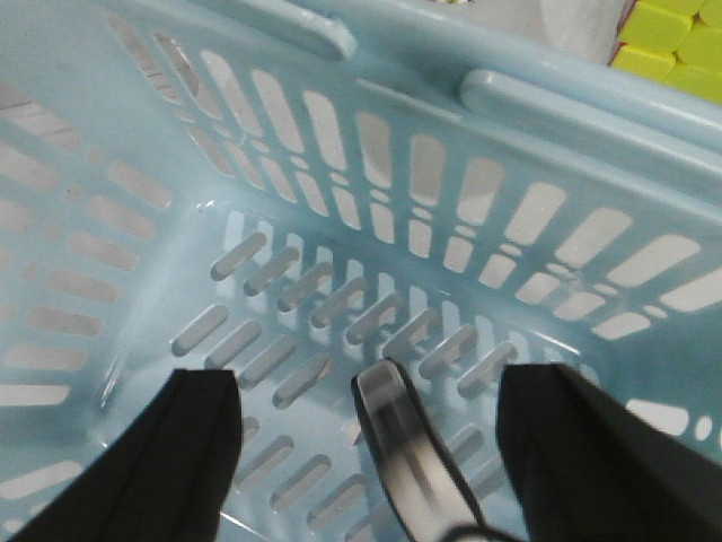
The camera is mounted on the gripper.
- excess range of the spot at x=599, y=311 relative to the spot at x=683, y=140: 11.0 cm
- distance from the spot at x=109, y=168 to the spot at x=510, y=487: 24.9 cm
- depth of the spot at x=353, y=259: 31.6 cm
- dist the spot at x=24, y=505 to the spot at x=683, y=140: 27.1 cm
